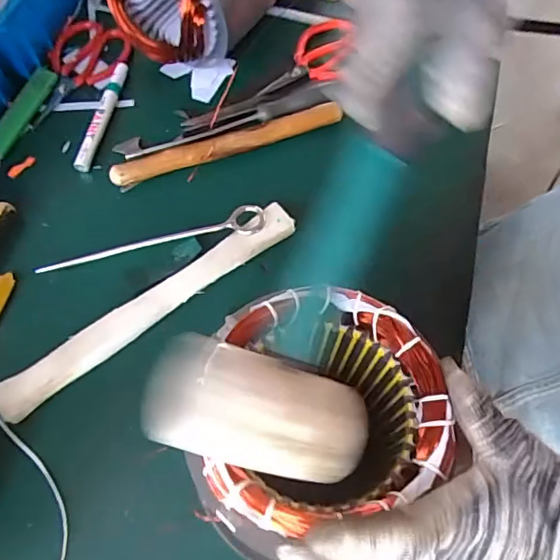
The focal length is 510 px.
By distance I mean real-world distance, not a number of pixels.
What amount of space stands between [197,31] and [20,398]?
380mm

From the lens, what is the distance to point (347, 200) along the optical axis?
51.3 centimetres

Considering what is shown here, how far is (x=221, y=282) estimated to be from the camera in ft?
1.547

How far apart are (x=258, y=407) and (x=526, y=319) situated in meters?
0.365

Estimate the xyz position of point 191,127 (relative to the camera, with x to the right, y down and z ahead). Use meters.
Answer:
(-0.093, -0.161, 0.540)

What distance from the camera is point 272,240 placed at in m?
0.485

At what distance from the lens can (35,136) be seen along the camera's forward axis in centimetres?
55.4

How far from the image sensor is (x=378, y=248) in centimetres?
50.7

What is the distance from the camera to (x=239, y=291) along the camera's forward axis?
477 mm

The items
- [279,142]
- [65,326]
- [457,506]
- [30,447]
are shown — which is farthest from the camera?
[279,142]

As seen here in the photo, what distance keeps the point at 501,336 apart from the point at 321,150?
0.266 meters

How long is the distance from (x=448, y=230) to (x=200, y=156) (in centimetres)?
25.7

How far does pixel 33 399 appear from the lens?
423 mm

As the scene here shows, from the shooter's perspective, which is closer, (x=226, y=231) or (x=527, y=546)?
(x=527, y=546)

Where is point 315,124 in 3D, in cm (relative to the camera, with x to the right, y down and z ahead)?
(3.8, -16.6, 54.5)

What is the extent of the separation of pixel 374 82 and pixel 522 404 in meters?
0.365

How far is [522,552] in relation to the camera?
238mm

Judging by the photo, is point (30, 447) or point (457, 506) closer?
point (457, 506)

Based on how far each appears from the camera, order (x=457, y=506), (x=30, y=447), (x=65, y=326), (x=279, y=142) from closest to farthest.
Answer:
(x=457, y=506) < (x=30, y=447) < (x=65, y=326) < (x=279, y=142)

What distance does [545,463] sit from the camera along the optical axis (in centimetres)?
24.7

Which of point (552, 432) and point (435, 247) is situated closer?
point (552, 432)

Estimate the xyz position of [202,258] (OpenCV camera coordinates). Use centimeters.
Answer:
(-7.1, -2.0, 47.0)

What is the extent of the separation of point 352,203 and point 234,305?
0.157 m
